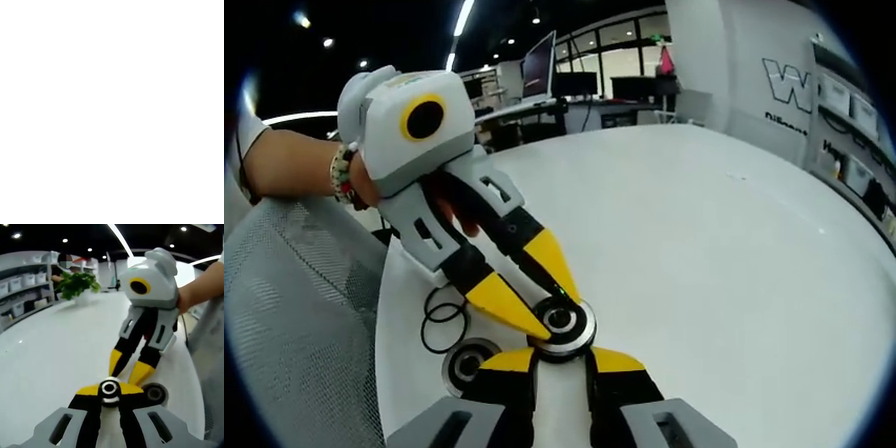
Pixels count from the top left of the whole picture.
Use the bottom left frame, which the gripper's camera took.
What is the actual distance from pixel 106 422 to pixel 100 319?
362 mm

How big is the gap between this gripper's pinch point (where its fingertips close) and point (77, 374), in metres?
0.078

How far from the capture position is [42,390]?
12.4 centimetres

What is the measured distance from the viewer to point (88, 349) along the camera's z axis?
0.230m

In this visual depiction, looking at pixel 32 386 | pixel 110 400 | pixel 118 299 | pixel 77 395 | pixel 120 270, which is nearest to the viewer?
pixel 77 395

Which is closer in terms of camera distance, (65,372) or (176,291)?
(176,291)

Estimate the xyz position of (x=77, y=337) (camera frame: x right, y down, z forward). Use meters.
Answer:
(-0.103, 0.006, 0.283)

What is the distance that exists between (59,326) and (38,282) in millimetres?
2102

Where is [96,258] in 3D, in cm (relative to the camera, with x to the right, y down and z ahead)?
(-71.0, -382.8, 376.2)

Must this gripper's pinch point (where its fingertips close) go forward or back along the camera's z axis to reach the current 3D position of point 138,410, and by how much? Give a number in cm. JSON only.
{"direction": "back", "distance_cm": 5.7}

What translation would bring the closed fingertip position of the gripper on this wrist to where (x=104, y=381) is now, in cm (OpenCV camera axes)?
(-0.8, 0.2, 1.4)

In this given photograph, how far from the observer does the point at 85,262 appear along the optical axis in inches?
113.76

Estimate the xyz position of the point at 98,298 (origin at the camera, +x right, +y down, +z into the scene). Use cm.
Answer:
(-15.2, -43.1, 105.6)

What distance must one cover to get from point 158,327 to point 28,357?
31.6 centimetres

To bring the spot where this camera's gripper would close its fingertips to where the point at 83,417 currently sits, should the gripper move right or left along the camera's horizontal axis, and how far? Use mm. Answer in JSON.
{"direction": "left", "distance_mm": 17}

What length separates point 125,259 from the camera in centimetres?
393.3

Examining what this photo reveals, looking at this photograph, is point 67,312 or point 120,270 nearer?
point 67,312

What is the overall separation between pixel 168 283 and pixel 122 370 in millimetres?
143

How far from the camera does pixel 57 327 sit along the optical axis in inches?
14.86

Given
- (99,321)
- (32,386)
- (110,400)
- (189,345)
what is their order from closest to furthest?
(110,400)
(32,386)
(189,345)
(99,321)

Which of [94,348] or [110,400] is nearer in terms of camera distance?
[110,400]

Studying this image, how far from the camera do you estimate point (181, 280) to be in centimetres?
339.3

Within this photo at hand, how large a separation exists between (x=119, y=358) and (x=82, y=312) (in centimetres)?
48.3

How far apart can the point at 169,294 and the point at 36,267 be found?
268.8 centimetres

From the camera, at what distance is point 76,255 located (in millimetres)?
2789

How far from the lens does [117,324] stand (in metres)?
0.346

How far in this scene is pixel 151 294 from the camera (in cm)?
11.1
